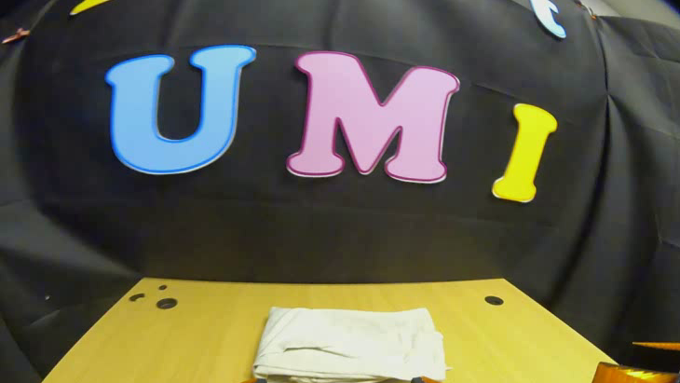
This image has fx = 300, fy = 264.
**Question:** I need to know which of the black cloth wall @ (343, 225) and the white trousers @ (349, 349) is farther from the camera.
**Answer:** the black cloth wall

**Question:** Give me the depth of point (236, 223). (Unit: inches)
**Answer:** ~25.3 inches

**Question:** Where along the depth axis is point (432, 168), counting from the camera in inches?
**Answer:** ~25.9 inches

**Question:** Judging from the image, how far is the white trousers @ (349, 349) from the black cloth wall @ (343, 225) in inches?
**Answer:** ~13.3 inches

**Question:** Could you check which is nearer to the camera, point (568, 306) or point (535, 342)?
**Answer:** point (535, 342)

